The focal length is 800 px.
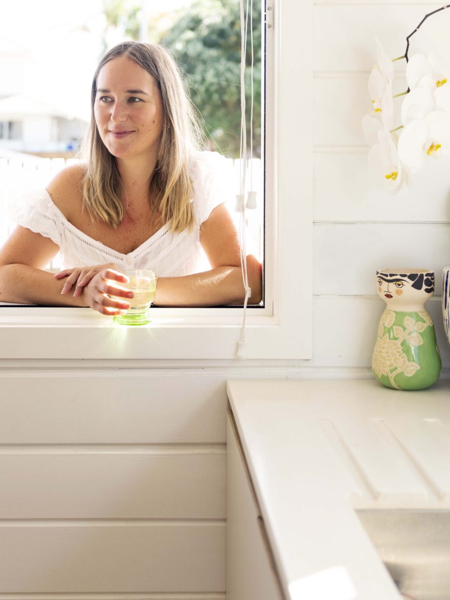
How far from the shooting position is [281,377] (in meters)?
1.51

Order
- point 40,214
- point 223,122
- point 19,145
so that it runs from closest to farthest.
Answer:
point 40,214 → point 19,145 → point 223,122

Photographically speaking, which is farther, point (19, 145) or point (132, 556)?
point (19, 145)

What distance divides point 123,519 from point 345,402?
1.57 ft

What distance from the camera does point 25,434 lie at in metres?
1.49

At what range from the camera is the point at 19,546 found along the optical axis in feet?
4.98

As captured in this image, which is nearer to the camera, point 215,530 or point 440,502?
point 440,502

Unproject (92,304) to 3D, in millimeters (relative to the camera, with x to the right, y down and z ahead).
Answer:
(-252, 8, 1518)

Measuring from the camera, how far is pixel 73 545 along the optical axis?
152 centimetres

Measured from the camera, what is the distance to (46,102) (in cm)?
272

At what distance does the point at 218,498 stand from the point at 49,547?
33 centimetres

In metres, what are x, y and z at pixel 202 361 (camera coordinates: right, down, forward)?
(-0.04, 0.11, 1.49)

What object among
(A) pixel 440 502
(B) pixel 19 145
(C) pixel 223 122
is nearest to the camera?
(A) pixel 440 502

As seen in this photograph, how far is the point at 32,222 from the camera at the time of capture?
1.74 metres

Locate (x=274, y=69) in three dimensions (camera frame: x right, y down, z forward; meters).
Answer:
(0.09, -0.43, 1.47)

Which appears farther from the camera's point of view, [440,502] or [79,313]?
[79,313]

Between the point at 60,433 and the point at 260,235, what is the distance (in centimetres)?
54

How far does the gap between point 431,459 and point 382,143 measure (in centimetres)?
54

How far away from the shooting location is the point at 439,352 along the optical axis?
59.1 inches

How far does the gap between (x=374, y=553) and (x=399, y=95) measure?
84 cm

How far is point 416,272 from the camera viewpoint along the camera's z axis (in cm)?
142

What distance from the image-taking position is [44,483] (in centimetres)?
151

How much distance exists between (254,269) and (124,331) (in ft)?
0.97
